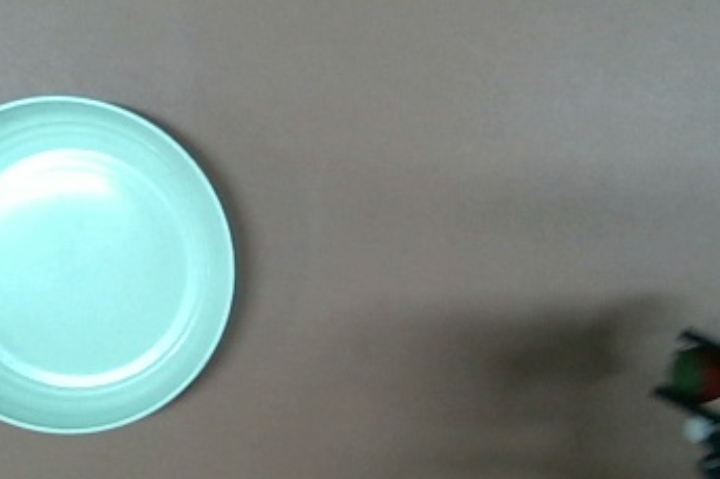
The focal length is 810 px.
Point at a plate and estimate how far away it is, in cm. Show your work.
Location: (63, 266)
Opposite edges: (63, 97), (63, 434)
Apparent size = 434 - 97 = 337 px
True size ~ 20.0 cm
Depth = focal length * true size / apparent size = 810 * 20.0 / 337 = 48.1 cm
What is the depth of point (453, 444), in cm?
51.9
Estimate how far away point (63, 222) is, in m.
0.487
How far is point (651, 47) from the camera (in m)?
0.485
